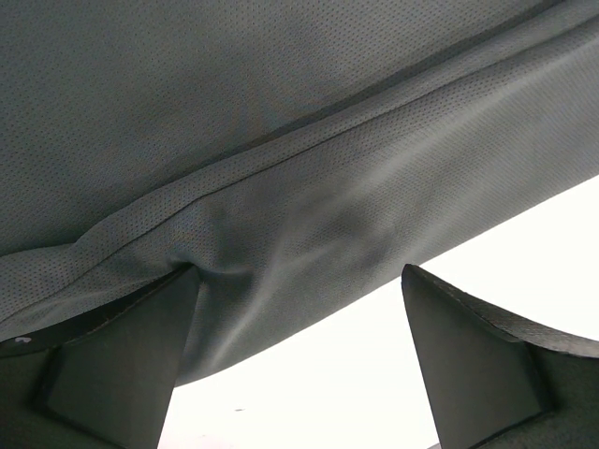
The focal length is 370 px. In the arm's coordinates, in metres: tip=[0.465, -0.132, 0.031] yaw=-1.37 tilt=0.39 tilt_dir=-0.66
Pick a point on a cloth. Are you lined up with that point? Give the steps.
Cloth: pixel (309, 159)
Going straight down, the gripper lands at: (288, 265)
Gap right in the image ≈ 0.009 m
Gap up in the image ≈ 0.047 m
Image right, in the arm's axes = (cos(yaw), sin(yaw)) = (cos(-1.37), sin(-1.37)) = (0.199, -0.980)
Image up, in the arm's axes = (-sin(yaw), cos(yaw)) = (0.980, 0.199)
Move = gap right × image right + gap up × image up = 0.009 × (0.199, -0.980) + 0.047 × (0.980, 0.199) = (0.048, 0.001) m
New position = tip + move = (0.465, -0.132) + (0.048, 0.001) = (0.513, -0.131) m
Length of the move = √(0.048² + 0.001²) = 0.048 m
Lined up (within 0.02 m)? 0.048 ≥ 0.02, so no
